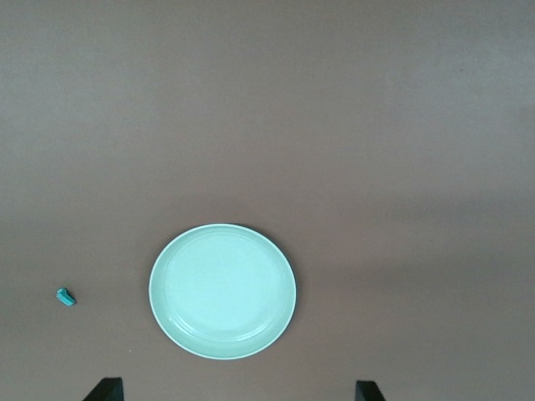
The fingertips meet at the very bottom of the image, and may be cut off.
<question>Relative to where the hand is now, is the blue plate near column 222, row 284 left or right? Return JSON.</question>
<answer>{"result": "left"}</answer>
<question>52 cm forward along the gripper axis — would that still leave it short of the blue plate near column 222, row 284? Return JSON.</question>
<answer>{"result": false}</answer>
